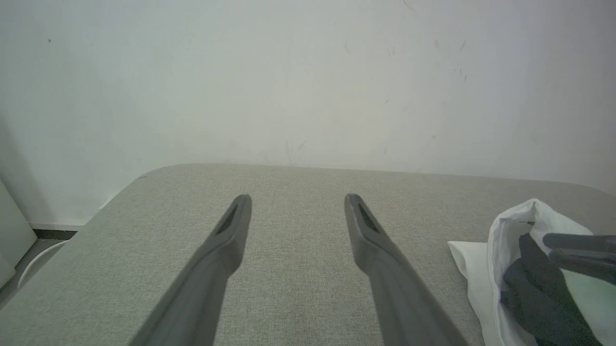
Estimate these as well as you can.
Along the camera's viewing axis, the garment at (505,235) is 19 centimeters out.
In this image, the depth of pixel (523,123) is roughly 63 centimeters.
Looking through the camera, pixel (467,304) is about 22 centimeters away.
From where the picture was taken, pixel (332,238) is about 29 centimeters away.
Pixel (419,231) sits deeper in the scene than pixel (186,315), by 25 centimeters.
